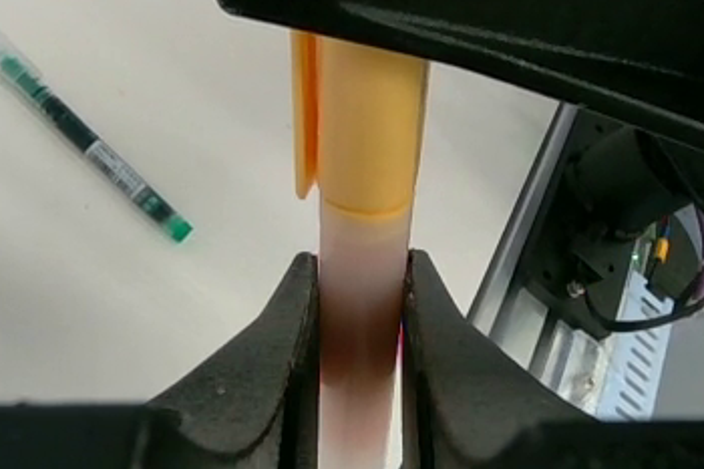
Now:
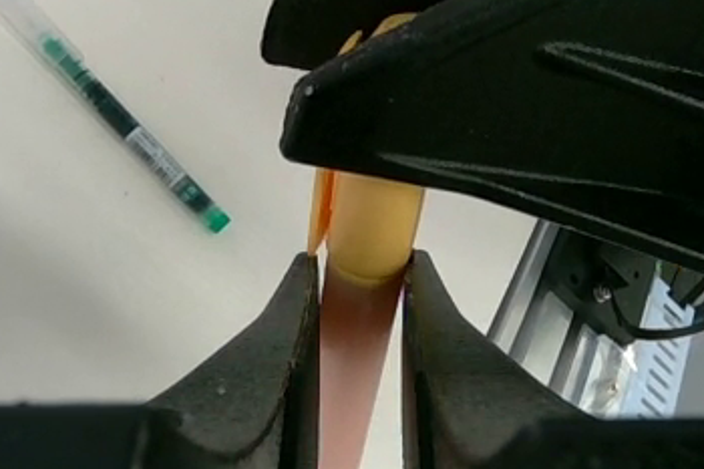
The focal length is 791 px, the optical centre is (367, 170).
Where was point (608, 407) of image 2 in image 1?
[586, 401]
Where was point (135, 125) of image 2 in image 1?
[94, 139]
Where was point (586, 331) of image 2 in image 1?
[561, 326]
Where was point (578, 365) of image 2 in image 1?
[554, 360]
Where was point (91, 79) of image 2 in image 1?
[49, 95]
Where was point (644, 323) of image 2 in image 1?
[621, 315]
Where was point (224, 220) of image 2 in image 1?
[186, 229]
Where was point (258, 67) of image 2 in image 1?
[220, 77]
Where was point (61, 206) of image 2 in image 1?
[21, 221]
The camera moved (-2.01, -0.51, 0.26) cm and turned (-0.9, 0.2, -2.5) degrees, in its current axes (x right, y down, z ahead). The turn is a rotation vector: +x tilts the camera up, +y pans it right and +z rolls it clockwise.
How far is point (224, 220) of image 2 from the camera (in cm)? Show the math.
In image 1: (186, 229)
Lens distortion: small
Corrected for the turn = (186, 229) rotated by (0.9, -0.2, 2.5) degrees = (181, 209)
Parallax in x = 181 - 224 = -43 px
Pixels from centre = 181 - 367 = -186 px
Depth = (focal length * move right - pixels from centre * move ahead) / parallax = (791 * (-2.01) - (-186) * 0.26) / (-43) = (-1589.91 - (-48.36)) / (-43) = -1541.55 / (-43) = 35.9 cm
